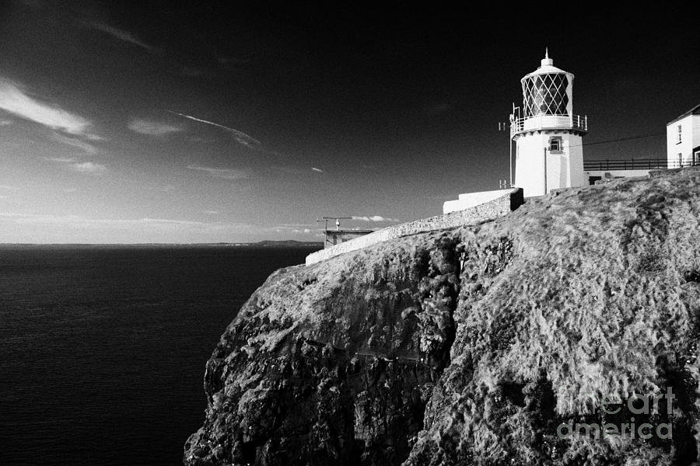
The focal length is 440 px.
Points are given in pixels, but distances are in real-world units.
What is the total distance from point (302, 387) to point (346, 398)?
2.85 metres

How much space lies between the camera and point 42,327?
201 feet

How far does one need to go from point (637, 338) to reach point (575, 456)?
614 cm

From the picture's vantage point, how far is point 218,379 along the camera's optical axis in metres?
30.5

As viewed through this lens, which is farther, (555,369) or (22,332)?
(22,332)

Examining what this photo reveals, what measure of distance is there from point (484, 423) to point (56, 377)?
3997 cm

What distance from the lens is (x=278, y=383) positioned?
88.3ft

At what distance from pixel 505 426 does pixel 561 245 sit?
411 inches

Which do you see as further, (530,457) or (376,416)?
(376,416)

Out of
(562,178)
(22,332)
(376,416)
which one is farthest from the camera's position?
(22,332)

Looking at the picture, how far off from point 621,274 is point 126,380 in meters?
41.0

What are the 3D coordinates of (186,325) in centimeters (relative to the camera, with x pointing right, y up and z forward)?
(-2357, -1327, 6288)

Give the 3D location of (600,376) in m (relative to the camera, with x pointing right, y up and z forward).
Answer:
(11.43, -6.56, 19.97)

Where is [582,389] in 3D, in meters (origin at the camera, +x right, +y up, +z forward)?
(10.66, -7.19, 20.05)

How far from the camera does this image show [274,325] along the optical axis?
102 feet

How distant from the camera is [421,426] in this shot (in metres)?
23.6

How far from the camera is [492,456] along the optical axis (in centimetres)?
2020

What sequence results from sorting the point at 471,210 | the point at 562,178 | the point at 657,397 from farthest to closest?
the point at 562,178
the point at 471,210
the point at 657,397

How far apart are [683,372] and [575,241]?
8003 mm

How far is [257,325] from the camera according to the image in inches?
1257

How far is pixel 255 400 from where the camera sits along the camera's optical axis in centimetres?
2639

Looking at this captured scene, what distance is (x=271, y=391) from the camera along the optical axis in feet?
87.5
